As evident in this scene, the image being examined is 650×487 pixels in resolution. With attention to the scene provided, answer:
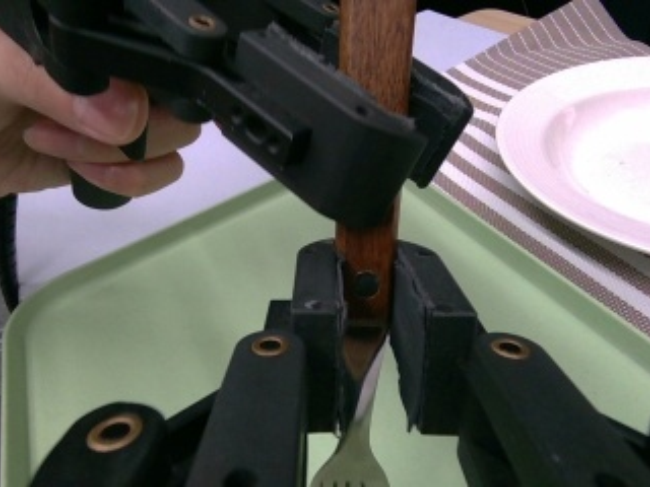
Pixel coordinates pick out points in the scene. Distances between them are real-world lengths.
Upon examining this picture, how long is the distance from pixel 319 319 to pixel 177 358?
187mm

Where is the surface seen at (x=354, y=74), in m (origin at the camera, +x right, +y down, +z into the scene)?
(0.005, -0.032, 0.082)

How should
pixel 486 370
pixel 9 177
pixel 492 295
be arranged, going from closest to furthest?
pixel 486 370, pixel 9 177, pixel 492 295

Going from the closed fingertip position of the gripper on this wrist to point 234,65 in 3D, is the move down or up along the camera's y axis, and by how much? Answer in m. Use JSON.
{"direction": "up", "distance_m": 0.043}

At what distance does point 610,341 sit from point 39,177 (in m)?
0.257

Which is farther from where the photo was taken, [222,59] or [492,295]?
[492,295]

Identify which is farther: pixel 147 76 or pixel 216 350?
pixel 216 350

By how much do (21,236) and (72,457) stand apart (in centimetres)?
36.0

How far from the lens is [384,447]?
187mm

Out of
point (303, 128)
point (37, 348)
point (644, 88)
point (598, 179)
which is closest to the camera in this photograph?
point (303, 128)

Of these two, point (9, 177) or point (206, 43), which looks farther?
point (9, 177)

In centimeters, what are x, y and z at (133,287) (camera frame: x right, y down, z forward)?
(-12.1, 2.8, 27.8)

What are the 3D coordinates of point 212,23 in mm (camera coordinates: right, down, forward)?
(-23, -46, 91)

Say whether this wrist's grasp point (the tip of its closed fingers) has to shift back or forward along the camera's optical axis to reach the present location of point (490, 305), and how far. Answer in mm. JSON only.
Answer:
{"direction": "forward", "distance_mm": 116}

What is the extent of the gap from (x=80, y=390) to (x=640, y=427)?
0.261 meters

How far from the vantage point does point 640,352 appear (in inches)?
7.58

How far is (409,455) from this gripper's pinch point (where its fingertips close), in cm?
11.1

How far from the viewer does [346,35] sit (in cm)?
8.0

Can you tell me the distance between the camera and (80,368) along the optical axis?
240 mm

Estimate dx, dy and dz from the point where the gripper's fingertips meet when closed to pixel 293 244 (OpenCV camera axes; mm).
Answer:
(-28, -6, 173)

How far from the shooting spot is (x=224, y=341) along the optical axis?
23.8 cm

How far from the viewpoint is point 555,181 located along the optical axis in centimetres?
25.3

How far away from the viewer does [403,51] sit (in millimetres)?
80

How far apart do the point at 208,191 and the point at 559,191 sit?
0.800 ft

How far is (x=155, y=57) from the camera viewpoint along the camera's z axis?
8.7cm

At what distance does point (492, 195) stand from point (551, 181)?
0.148ft

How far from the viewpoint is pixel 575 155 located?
0.295 m
